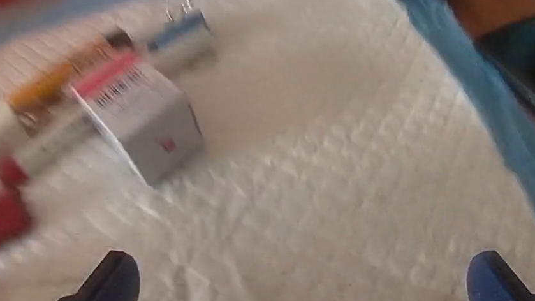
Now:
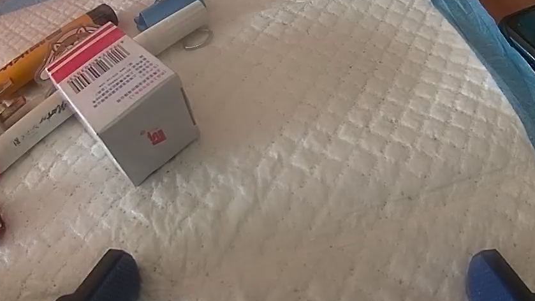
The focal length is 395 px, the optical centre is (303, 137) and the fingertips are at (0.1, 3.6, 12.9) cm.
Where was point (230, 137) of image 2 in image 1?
[231, 146]
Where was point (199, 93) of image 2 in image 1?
[204, 108]
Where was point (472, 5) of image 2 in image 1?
[449, 26]
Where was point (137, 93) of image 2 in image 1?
[151, 108]
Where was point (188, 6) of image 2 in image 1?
[195, 32]
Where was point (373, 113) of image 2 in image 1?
[355, 125]
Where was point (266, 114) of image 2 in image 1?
[261, 126]
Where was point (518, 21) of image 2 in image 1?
[494, 39]
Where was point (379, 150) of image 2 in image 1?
[358, 157]
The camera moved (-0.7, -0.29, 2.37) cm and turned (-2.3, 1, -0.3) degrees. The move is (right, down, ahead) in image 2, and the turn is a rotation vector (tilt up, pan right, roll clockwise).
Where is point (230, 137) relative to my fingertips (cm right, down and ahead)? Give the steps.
Match in image 1: (231, 146)
Lens distortion: small
Without the rotation = (231, 146) rotated by (2.3, -1, 0.3) degrees = (224, 130)
Disparity in y = 130 - 137 = -7 px, too small to triangulate
Depth ≈ 14.1 cm
Right of the camera = (x - centre x) * depth / focal length = (230 - 303) * 14.1 / 395 = -2.6 cm
Down from the camera = (y - centre y) * depth / focal length = (137 - 137) * 14.1 / 395 = 0.0 cm
Offset = (right, down, depth) - fingertips = (-2.6, 0.0, 14.1) - (0.1, 3.6, 12.9) = (-2.7, -3.6, 1.2) cm
Would the fingertips close on that exact spot? no
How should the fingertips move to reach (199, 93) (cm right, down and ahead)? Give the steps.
Match in image 1: (204, 108)
Lens distortion: small
Without the rotation = (204, 108) rotated by (2.3, -1, 0.3) degrees = (196, 91)
Disparity in x = 196 - 199 = -3 px, too small to triangulate
Depth ≈ 15.4 cm
Right of the camera ≈ -4.2 cm
Down from the camera ≈ -1.8 cm
Offset = (right, down, depth) - fingertips = (-4.2, -1.8, 15.4) - (0.1, 3.6, 12.9) = (-4.3, -5.4, 2.5) cm
Would the fingertips close on that exact spot? no
